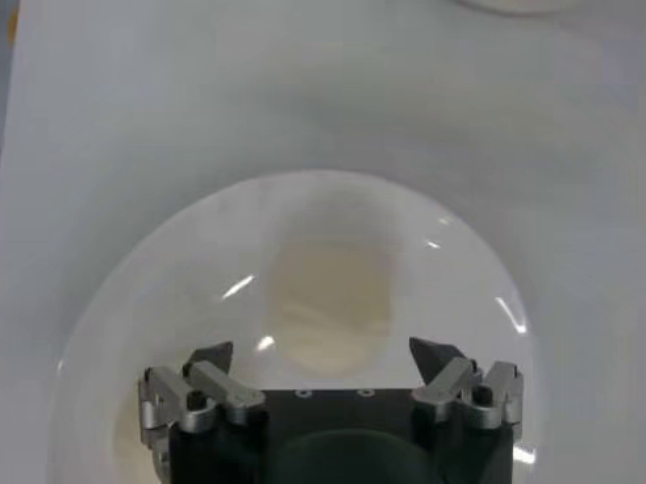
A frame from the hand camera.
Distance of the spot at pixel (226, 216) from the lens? Roughly 25.6 cm.
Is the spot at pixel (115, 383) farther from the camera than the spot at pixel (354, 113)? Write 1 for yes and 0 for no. 0
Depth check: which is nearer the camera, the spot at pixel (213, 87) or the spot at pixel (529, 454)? The spot at pixel (213, 87).
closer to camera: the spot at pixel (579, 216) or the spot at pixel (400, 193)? The spot at pixel (400, 193).
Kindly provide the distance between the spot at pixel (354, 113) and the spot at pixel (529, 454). Roughly 27.3 cm.
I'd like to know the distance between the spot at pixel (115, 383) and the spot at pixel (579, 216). Roughly 35.4 cm.
